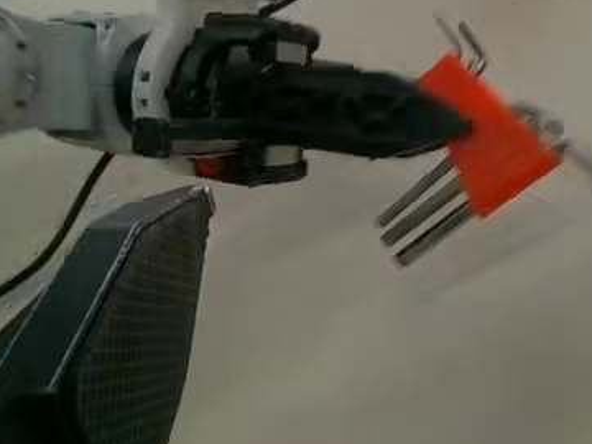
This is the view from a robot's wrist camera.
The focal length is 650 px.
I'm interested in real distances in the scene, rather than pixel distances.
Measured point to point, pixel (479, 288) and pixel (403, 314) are 3.8 cm apart.
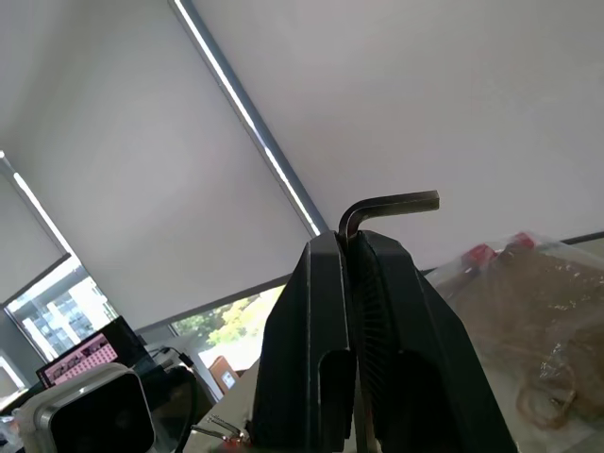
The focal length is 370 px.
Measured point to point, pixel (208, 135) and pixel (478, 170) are 66.4 cm apart.
